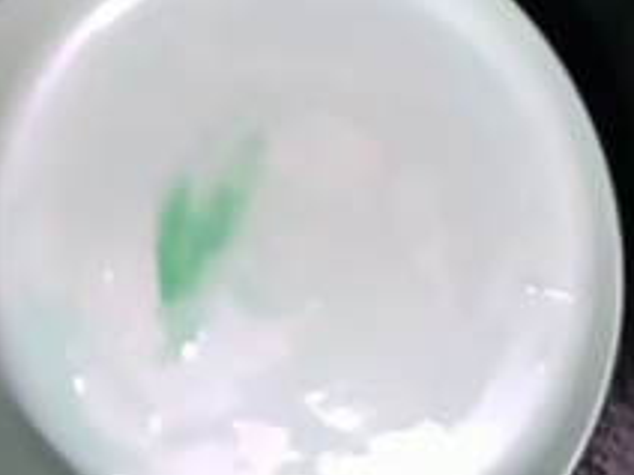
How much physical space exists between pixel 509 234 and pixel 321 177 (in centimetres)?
5.1

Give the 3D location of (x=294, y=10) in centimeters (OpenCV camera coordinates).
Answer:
(-0.4, -5.7, 25.4)

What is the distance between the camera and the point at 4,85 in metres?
0.284

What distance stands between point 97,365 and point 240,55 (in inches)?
3.63

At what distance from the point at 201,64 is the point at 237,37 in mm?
12

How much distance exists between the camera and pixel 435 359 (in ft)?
0.809

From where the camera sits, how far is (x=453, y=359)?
244mm

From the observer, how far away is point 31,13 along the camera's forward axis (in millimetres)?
278

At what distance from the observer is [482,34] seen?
0.233 meters

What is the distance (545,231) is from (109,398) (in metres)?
0.127

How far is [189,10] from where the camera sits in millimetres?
265

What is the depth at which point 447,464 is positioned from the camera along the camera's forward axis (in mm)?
248

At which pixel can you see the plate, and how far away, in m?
[261, 249], 0.263 m

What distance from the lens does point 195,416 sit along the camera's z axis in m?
0.272

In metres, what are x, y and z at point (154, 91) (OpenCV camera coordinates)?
(-0.040, -0.038, 0.270)
